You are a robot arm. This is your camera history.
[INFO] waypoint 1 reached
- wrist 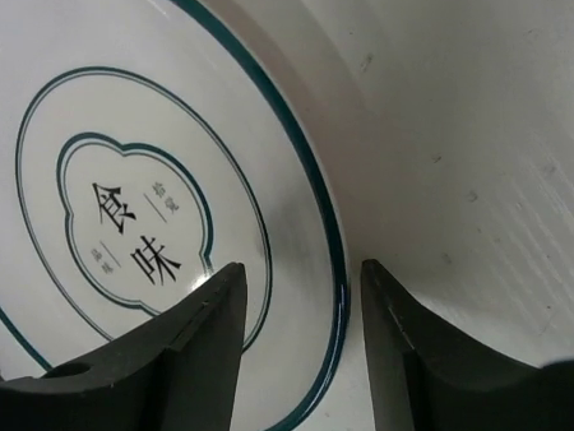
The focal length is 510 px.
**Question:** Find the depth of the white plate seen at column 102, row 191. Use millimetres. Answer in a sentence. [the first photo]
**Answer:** It's 183 millimeters away.

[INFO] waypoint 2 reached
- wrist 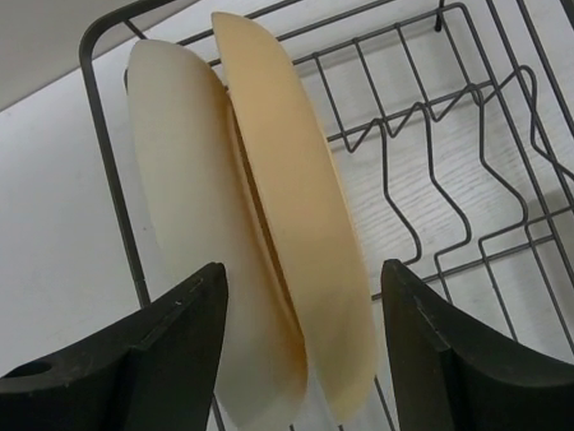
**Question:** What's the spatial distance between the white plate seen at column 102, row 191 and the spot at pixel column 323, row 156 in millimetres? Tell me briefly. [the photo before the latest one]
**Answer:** 88 millimeters or so.

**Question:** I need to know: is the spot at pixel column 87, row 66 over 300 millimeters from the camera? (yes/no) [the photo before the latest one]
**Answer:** no

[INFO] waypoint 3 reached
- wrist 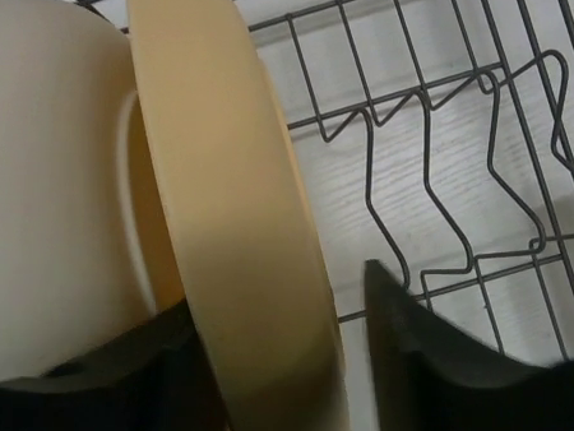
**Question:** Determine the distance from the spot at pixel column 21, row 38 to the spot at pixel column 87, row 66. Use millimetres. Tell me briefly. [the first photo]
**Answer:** Somewhere around 29 millimeters.

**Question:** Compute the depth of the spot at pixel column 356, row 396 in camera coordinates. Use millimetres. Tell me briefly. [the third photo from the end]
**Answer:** 168 millimeters, roughly.

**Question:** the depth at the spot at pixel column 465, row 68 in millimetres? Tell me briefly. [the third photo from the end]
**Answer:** Estimated at 112 millimeters.

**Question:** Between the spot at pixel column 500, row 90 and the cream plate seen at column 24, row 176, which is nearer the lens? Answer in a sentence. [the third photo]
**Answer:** That would be the cream plate seen at column 24, row 176.

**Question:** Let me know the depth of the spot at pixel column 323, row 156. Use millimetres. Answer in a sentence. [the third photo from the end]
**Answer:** I'd estimate 138 millimeters.

